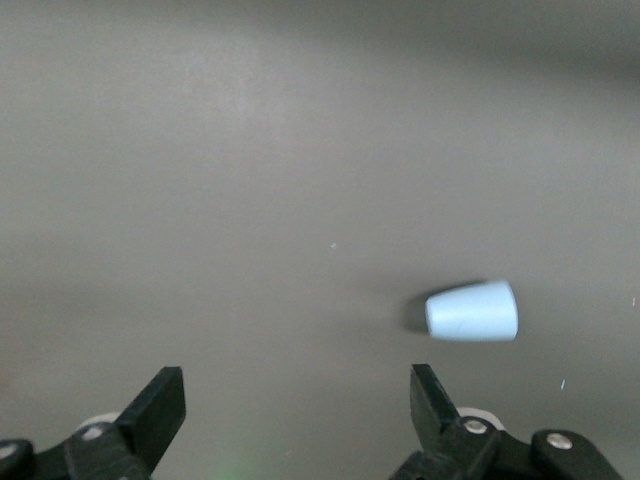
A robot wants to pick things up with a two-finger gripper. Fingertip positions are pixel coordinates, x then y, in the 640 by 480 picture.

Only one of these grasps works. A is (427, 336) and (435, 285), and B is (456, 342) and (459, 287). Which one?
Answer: B

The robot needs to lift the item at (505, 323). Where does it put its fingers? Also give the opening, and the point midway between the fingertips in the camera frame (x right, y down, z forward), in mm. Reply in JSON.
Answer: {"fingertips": [[486, 344], [491, 281]], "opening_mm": 89, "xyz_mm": [224, 93, 521]}

